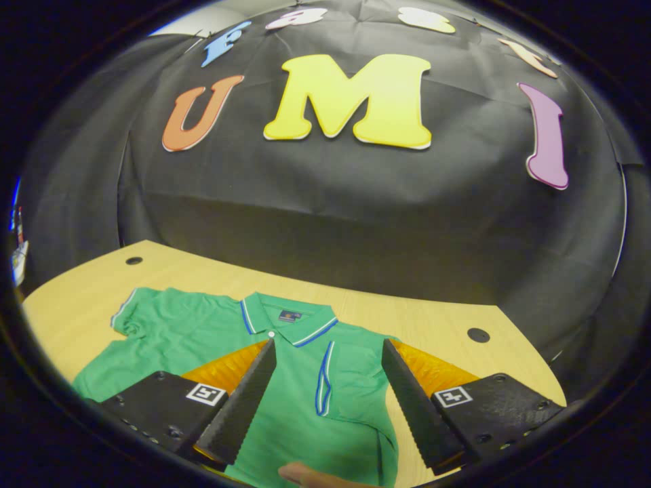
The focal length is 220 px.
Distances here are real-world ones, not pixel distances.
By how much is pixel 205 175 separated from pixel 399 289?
1.879 feet

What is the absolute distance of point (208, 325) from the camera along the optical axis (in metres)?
0.286

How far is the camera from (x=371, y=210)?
15.78 inches

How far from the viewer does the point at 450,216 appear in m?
0.364

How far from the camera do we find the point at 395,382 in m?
0.100

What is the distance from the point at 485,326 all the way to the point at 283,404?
432mm

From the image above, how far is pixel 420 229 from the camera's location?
39.1 centimetres

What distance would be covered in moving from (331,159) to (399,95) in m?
0.224

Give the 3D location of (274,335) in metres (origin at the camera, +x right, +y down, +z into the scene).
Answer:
(-0.079, 0.158, 0.297)

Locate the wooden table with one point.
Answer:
[80, 305]

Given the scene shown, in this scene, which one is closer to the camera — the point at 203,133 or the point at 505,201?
the point at 505,201

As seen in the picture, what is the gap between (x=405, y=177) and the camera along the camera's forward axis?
0.367 meters

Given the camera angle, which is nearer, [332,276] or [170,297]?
[170,297]

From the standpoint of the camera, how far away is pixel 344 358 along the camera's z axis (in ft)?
0.883

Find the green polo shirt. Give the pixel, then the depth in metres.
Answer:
(168, 339), 0.232 metres

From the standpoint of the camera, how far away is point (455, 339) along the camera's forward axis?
0.314m

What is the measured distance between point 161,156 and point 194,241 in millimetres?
357

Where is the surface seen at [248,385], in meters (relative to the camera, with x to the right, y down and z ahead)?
(-0.040, 0.081, 0.083)

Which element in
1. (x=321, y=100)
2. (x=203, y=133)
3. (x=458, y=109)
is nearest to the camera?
(x=458, y=109)
